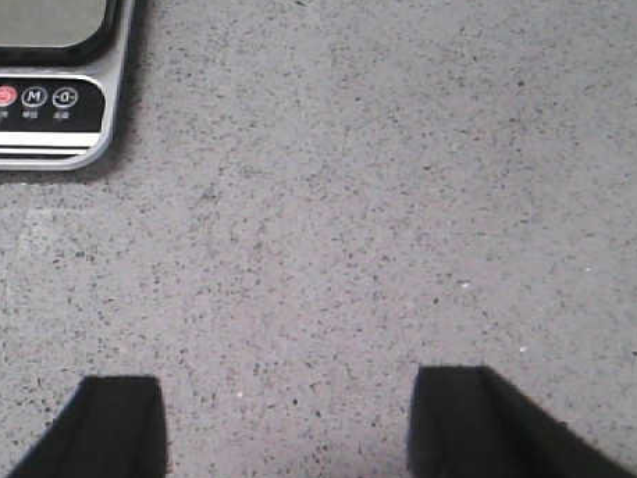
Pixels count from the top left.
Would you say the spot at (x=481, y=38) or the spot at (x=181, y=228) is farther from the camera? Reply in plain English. The farther one is the spot at (x=481, y=38).
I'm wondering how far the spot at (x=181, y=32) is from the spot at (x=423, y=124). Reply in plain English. My estimate is 141mm.
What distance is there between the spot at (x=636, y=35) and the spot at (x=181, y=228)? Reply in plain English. approx 262mm
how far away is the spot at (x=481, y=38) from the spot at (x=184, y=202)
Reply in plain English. Around 184mm.
